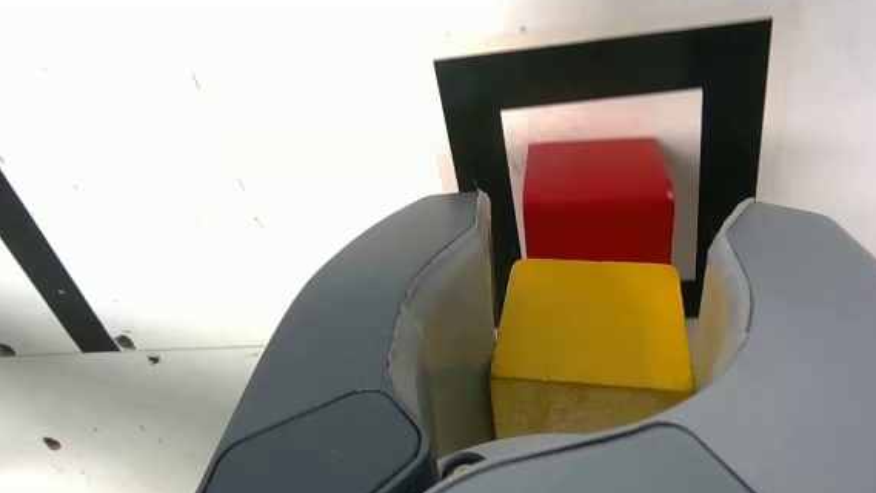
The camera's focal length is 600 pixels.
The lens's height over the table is 18.2 centimetres.
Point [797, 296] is 11.5 centimetres above the table.
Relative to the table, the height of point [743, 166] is 0.0 centimetres.
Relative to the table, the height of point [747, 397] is 13.3 centimetres.
